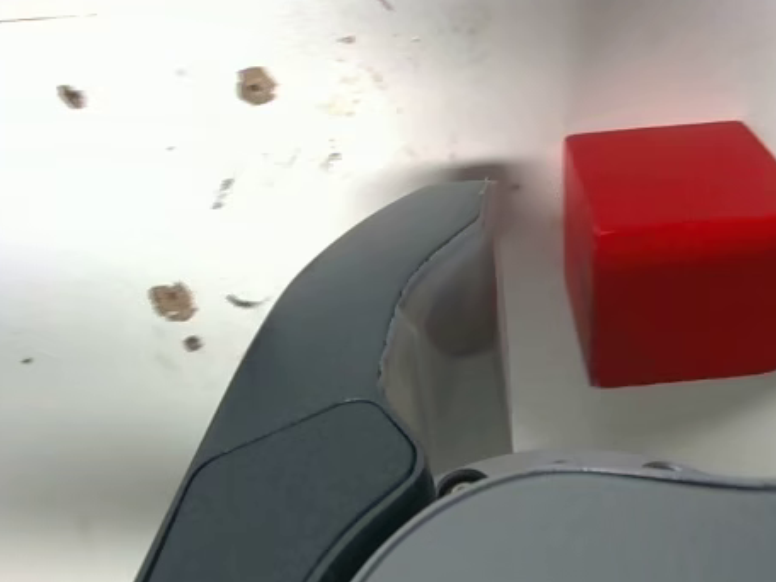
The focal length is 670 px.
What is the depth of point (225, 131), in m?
0.14
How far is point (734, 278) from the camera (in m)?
0.12
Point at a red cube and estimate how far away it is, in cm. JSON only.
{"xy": [690, 228], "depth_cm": 11.4}
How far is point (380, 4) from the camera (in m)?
0.13
